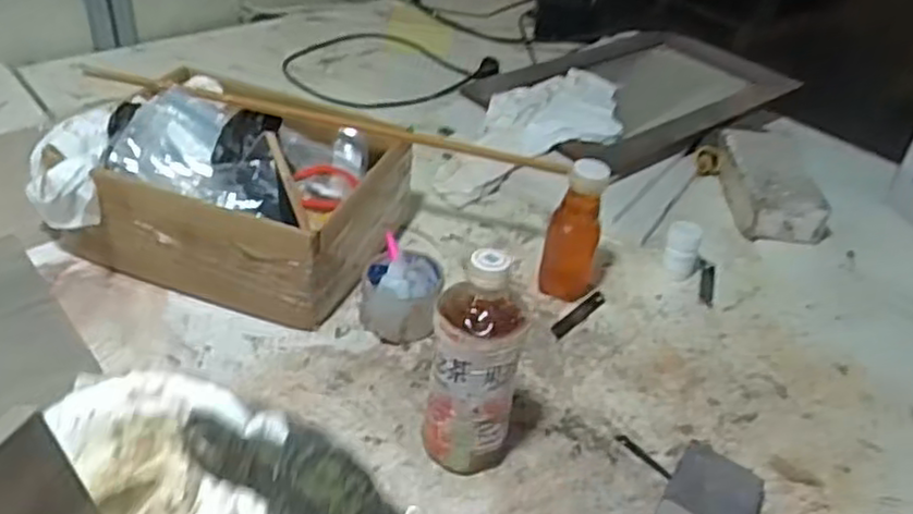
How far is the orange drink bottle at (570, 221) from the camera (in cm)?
82.5
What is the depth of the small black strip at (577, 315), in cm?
84.0
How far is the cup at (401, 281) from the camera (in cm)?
77.0
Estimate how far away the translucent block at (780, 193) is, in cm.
105.3
